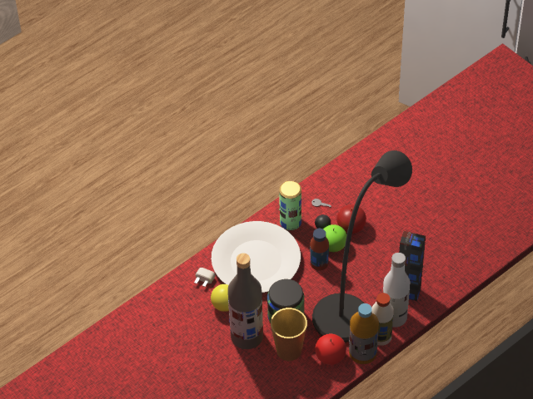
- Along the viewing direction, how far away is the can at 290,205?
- 3.99m
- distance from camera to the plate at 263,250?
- 4.03m
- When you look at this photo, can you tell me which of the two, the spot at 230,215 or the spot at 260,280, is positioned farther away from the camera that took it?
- The spot at 230,215
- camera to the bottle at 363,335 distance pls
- 3.73m
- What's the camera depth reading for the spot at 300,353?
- 3.83m
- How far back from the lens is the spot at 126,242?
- 4.98m
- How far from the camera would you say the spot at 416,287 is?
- 3.89m
